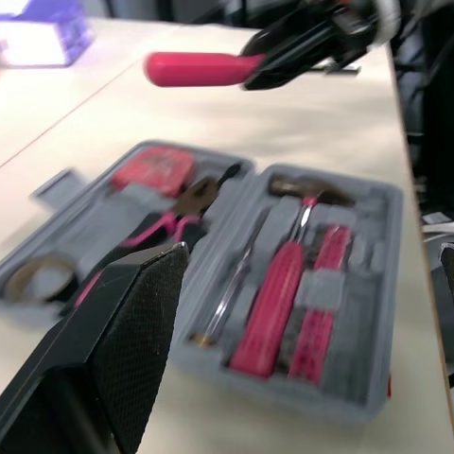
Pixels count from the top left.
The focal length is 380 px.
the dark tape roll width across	43 mm.
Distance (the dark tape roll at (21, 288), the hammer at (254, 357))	158 mm.
